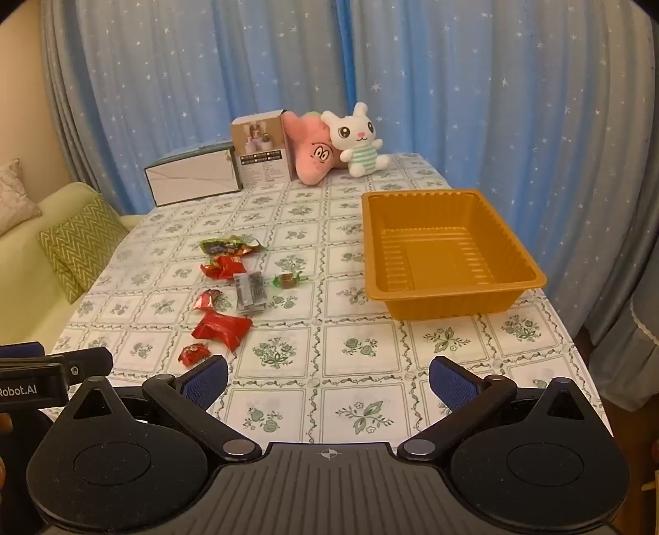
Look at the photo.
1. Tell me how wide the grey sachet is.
40 millimeters
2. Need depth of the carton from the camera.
726 millimeters
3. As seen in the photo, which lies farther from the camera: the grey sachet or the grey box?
the grey box
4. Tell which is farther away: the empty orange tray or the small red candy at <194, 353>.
the small red candy
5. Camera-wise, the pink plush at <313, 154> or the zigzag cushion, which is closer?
the pink plush
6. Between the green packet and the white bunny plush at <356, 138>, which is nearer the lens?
the green packet
